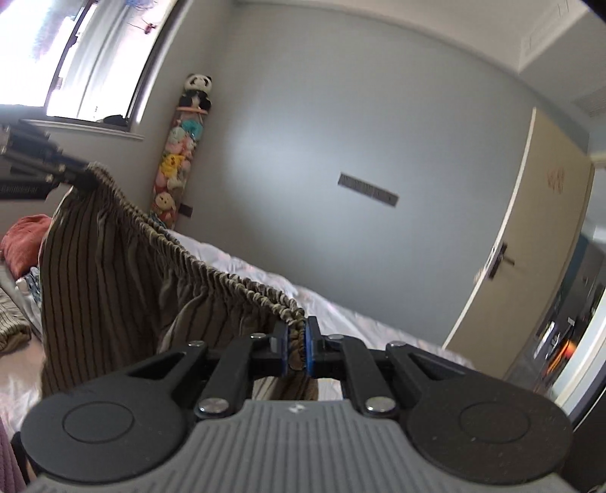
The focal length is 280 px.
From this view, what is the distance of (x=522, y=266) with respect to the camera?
1467 millimetres

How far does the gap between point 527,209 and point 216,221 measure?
7.376 ft

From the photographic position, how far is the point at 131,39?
1.340 m

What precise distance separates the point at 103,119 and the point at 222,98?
3.054 feet

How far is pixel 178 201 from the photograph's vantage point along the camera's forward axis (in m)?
2.122

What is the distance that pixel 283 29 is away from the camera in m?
1.702

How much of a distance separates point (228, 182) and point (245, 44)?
1.164 meters

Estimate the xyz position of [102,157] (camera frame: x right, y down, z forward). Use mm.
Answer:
(-1289, -649, 1465)

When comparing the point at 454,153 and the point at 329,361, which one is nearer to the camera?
the point at 329,361

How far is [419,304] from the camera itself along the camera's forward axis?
1827mm

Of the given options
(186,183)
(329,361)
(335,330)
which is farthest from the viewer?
(186,183)

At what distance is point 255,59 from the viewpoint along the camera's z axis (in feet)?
5.914

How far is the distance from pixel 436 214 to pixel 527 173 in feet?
2.393

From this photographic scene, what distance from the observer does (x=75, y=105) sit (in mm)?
1255

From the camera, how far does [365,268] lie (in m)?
1.915

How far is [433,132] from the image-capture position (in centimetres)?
162.8

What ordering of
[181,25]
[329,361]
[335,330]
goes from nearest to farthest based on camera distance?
1. [329,361]
2. [335,330]
3. [181,25]

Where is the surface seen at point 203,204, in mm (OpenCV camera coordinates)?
(-742, -402, 2125)

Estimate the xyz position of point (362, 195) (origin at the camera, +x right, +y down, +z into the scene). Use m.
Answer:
(0.429, -0.408, 1.850)

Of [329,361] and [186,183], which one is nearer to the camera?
[329,361]

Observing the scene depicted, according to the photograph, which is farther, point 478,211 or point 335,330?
point 478,211

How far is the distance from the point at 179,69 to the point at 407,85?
1674mm

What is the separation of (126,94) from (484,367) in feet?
10.976
